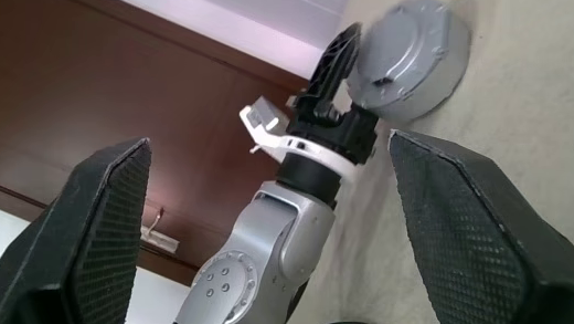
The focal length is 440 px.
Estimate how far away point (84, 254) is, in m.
0.06
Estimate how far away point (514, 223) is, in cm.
6.3
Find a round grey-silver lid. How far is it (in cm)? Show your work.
Pixel: (412, 60)
Opposite edges: (381, 117), (441, 3)
Apparent size = sqrt((441 - 381)^2 + (117 - 3)^2) = 129 px
Real size: about 8.8 cm
Distance = focal length * real size / apparent size = 440 * 8.8 / 129 = 30.0 cm
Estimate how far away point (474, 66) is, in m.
0.30
